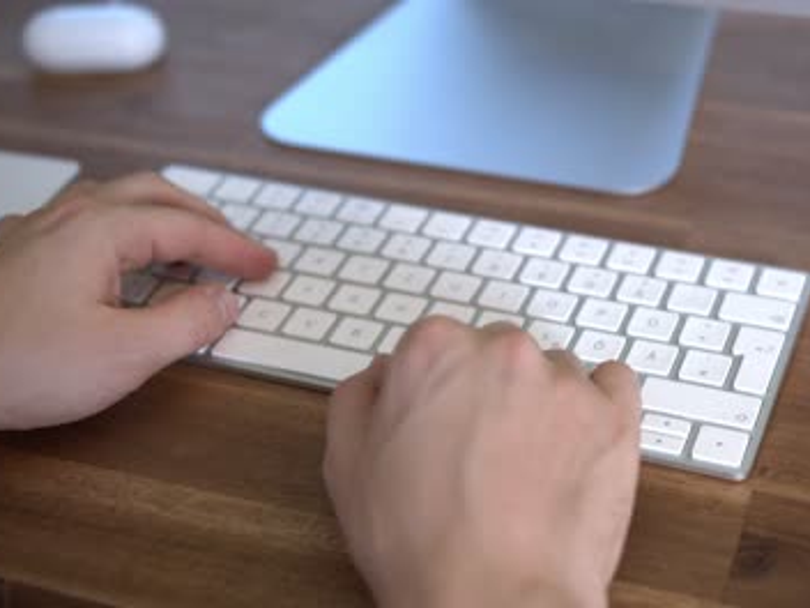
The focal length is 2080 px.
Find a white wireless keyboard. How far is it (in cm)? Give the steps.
Pixel: (502, 277)
Edges: (130, 277), (785, 360)
Span in pixels = sqrt((785 - 130)^2 + (360 - 277)^2) = 660 px
Real span ≈ 27.6 cm
Distance = focal length * real span / span in pixels = 2080 * 27.6 / 660 = 87.0 cm
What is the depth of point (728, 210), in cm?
94.0
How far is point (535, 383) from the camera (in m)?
0.760
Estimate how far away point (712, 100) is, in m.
1.038
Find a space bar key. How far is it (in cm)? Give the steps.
Pixel: (288, 355)
Edges: (217, 344), (364, 367)
Span in pixels = sqrt((364 - 217)^2 + (367 - 344)^2) = 149 px
Real span ≈ 6.1 cm
Distance = focal length * real span / span in pixels = 2080 * 6.1 / 149 = 85.2 cm
